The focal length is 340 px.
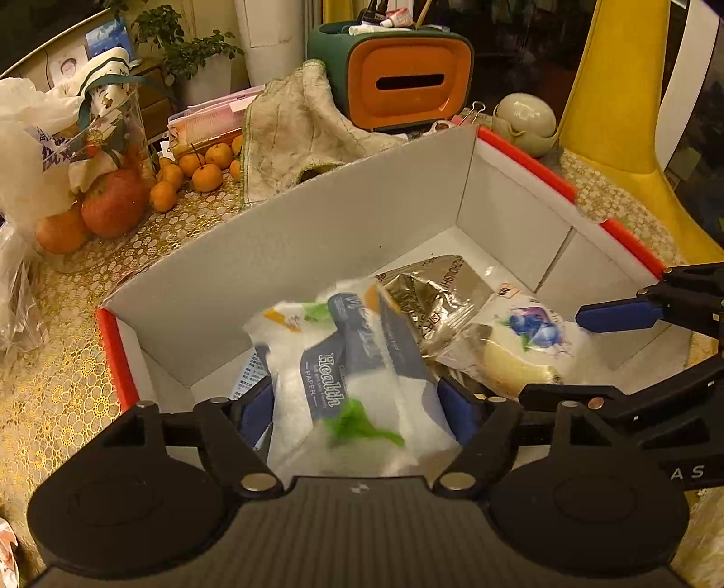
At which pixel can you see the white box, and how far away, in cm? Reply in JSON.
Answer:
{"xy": [290, 235], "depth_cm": 19.2}

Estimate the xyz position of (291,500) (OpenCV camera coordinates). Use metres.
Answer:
(-0.013, 0.037, 0.054)

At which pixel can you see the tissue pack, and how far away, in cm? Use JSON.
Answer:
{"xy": [335, 385], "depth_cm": 10.7}

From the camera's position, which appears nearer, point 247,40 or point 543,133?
point 543,133

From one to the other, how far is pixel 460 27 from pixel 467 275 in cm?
228.5

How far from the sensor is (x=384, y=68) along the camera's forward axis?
325 millimetres

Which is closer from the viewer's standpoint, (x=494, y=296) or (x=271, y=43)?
(x=494, y=296)

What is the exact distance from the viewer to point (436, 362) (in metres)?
0.197

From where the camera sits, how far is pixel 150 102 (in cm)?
99.9

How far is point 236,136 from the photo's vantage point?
0.369 meters

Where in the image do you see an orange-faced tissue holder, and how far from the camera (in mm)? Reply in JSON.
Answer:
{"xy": [407, 82], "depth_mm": 353}

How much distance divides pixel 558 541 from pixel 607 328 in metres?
0.173

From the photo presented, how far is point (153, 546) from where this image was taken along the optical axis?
1.43 inches

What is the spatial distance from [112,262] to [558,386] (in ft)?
1.321

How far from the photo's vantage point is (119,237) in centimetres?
31.7

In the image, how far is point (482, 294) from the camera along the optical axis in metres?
0.214

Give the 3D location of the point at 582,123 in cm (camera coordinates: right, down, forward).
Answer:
(35.8, -28.6, 40.1)

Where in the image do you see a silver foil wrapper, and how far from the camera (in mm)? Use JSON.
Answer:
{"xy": [430, 294], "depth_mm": 211}

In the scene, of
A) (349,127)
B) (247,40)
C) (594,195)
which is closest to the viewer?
(349,127)

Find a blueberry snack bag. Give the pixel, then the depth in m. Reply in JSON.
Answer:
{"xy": [530, 335], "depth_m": 0.164}

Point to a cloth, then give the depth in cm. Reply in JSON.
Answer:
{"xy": [299, 131], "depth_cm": 36.6}

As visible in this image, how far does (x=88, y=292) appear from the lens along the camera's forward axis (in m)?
0.274

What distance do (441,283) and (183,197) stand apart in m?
0.316
